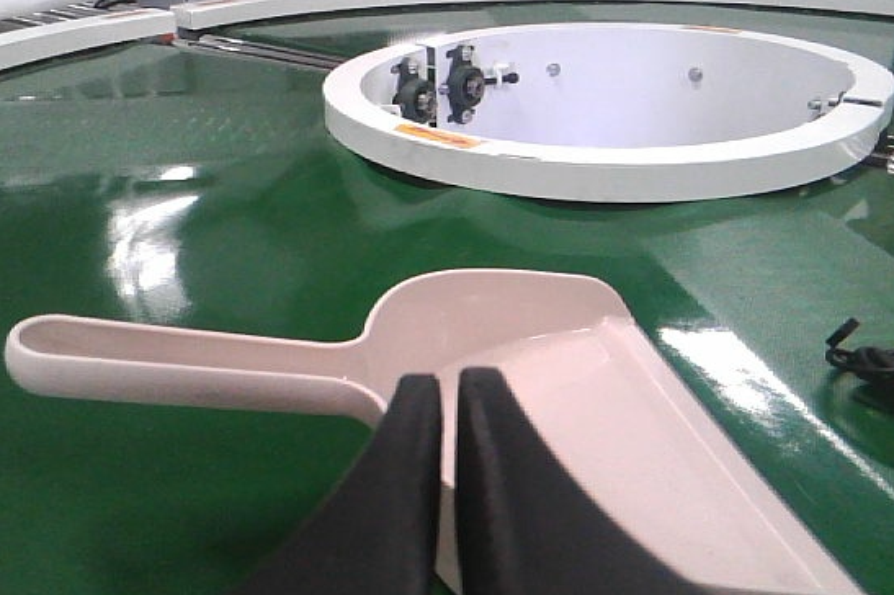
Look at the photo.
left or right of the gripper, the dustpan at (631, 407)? right
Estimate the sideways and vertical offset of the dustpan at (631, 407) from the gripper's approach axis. 94 mm right / 152 mm down
